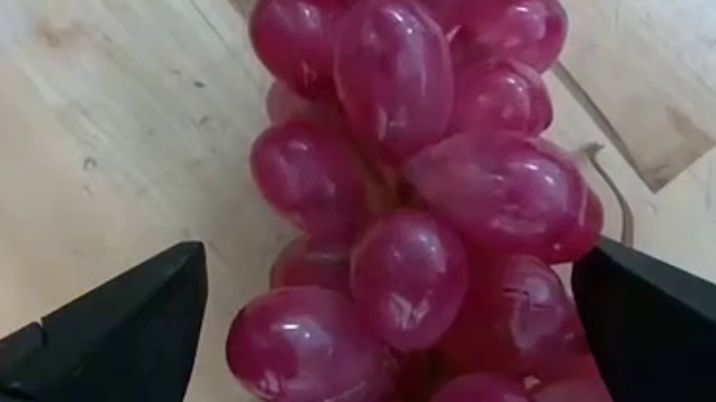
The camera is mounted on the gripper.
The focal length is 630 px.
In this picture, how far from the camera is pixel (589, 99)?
134 mm

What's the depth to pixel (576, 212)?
87 mm

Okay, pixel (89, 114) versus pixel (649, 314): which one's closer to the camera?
Pixel (649, 314)

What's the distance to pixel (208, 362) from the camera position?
138 mm

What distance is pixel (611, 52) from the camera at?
134 mm

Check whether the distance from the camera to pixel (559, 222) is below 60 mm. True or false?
False

